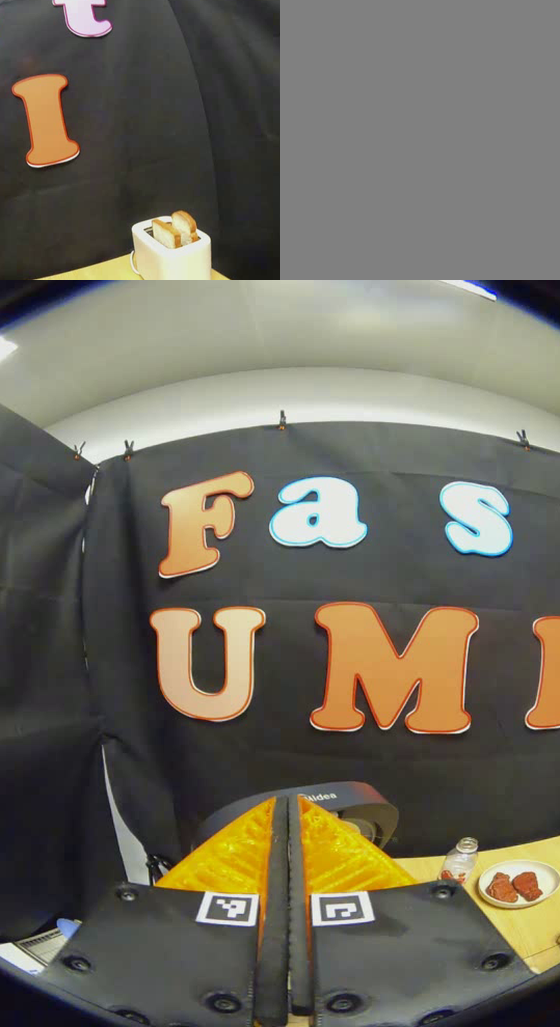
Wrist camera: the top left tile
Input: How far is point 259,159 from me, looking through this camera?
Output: Around 0.704 m.
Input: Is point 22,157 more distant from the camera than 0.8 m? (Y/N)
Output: N
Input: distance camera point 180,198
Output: About 0.829 m from the camera.
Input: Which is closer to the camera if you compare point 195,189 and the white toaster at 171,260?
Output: The white toaster at 171,260 is closest.
